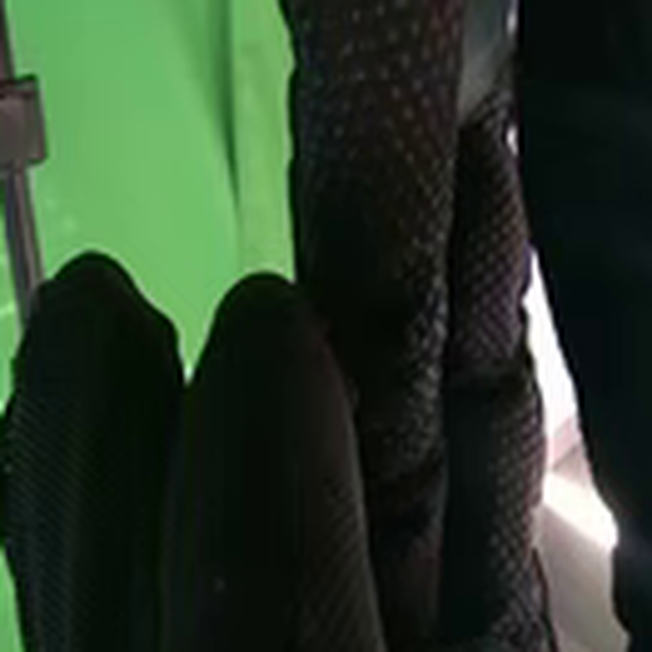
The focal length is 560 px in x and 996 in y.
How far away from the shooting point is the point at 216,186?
1251mm

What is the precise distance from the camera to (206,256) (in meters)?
1.260

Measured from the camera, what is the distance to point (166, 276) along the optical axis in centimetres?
120.8

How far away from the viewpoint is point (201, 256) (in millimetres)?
1251

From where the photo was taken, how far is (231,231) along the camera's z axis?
1.289 m

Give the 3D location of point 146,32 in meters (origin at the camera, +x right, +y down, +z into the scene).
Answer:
(-0.366, -0.337, 1.118)

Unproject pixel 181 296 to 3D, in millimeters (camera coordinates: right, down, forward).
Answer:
(-323, -38, 1233)

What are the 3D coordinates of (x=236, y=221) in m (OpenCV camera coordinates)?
(-0.210, -0.137, 1.293)

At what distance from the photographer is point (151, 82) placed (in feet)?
3.722

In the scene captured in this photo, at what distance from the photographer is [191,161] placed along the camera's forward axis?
1.209 metres

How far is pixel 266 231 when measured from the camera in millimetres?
1343

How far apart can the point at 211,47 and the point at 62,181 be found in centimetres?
35.4

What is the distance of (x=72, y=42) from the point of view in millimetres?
1035
